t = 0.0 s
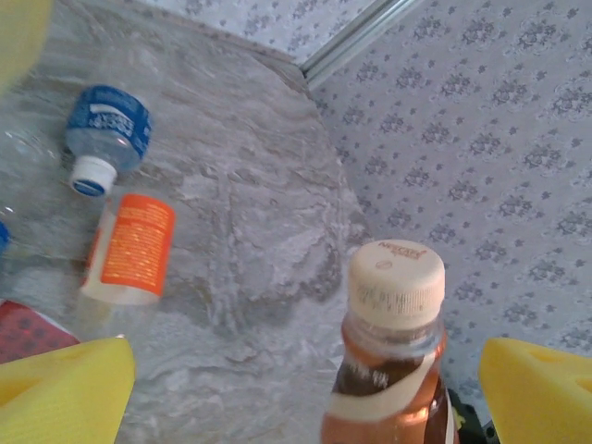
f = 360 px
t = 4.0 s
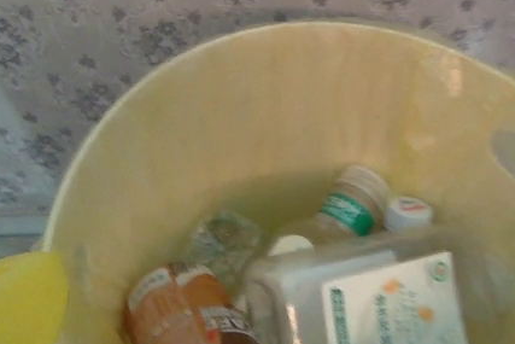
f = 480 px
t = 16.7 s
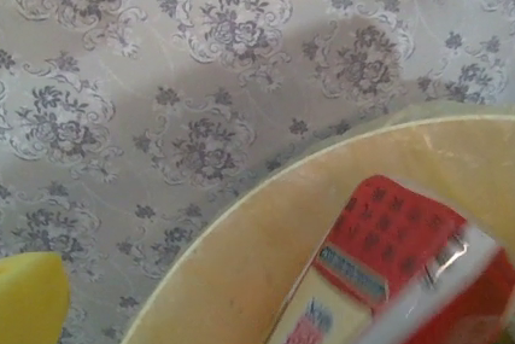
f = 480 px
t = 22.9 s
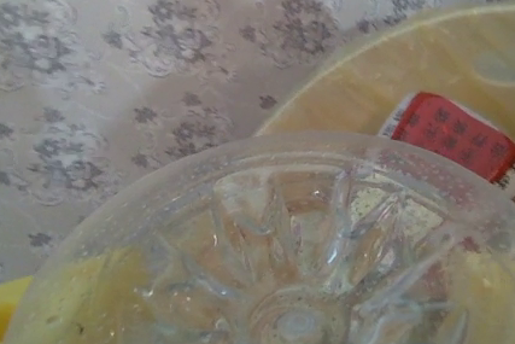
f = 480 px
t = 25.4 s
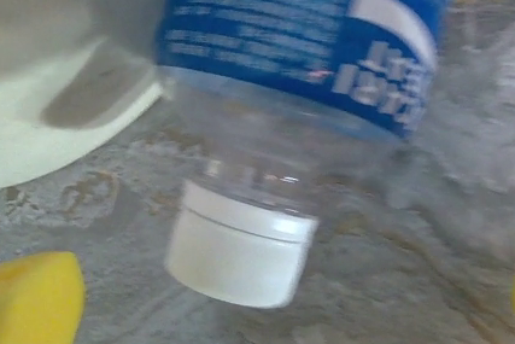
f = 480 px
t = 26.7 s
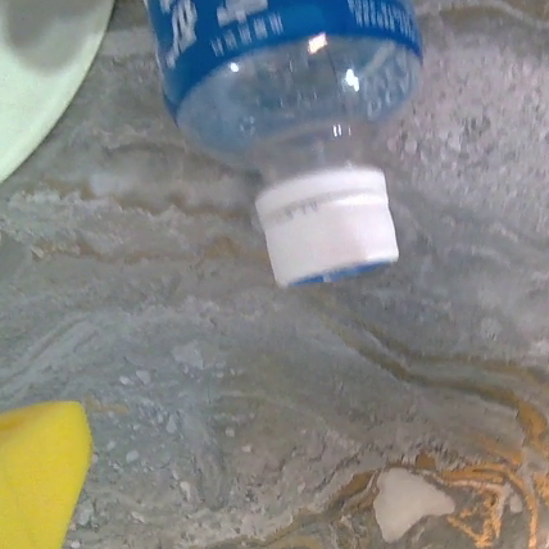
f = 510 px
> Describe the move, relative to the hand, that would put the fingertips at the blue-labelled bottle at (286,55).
Left 0.9 centimeters, then up 6.2 centimeters, then forward 3.6 centimeters.
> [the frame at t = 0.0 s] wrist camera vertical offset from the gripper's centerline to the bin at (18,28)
Up 7.9 centimeters.
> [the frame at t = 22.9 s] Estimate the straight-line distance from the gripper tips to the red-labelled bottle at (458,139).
Approx. 13.7 centimeters.
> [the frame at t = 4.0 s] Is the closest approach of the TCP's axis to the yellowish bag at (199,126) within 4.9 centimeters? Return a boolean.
False
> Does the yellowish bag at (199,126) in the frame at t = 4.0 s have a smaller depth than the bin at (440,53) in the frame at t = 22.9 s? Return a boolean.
False
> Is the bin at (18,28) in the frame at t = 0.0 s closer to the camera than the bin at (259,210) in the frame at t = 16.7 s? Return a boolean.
True
